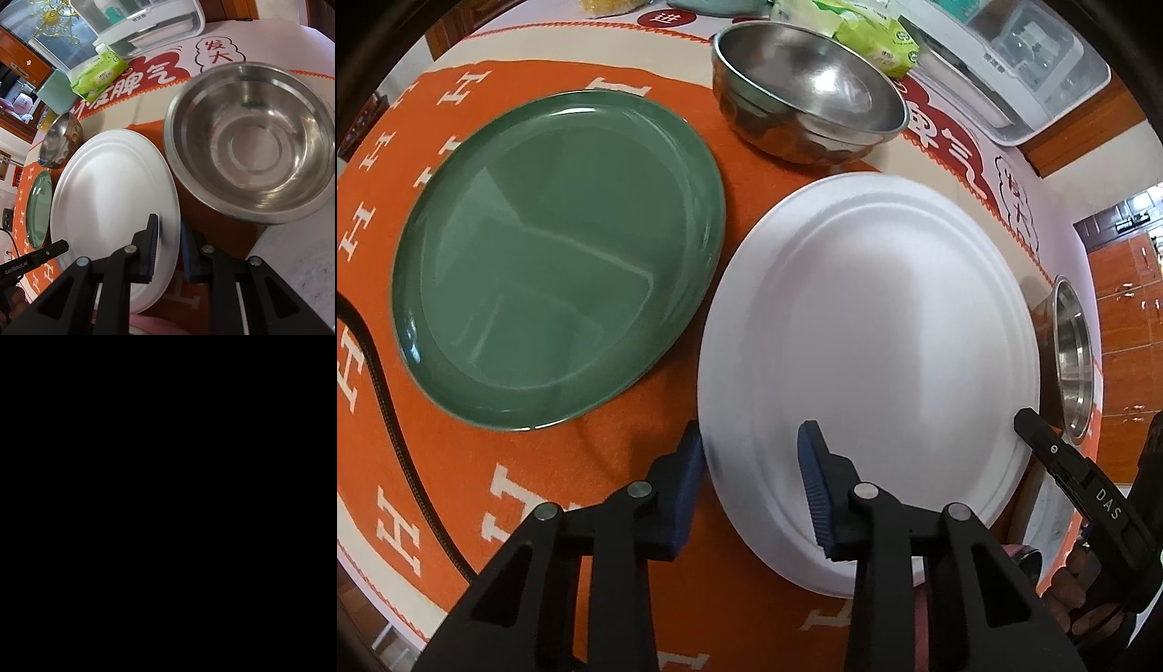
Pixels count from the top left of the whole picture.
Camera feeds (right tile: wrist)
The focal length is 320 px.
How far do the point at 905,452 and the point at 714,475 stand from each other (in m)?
0.100

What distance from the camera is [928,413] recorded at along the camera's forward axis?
15.0cm

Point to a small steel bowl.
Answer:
(807, 108)

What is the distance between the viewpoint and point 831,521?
7.0 cm

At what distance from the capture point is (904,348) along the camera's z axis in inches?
5.91

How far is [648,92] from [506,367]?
181 millimetres

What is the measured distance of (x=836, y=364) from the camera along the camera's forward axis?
140mm

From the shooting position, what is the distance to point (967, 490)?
0.479ft

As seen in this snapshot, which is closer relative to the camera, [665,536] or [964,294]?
[665,536]

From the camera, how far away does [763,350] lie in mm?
127

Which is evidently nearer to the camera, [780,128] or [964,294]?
[780,128]

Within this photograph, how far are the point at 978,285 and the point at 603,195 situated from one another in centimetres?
22.1

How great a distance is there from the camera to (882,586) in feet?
0.149

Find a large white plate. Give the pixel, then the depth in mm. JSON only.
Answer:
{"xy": [873, 331], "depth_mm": 147}

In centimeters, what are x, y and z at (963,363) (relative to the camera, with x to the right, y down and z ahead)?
(12.8, 0.8, 15.8)

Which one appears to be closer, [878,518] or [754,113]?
[878,518]

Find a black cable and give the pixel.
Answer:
[394,440]

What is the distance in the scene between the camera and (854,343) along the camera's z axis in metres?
0.143

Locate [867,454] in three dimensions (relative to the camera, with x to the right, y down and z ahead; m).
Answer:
(0.058, 0.050, 0.139)

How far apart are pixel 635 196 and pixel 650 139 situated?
35mm

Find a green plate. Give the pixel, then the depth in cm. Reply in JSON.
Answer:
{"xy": [554, 258], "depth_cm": 11.8}
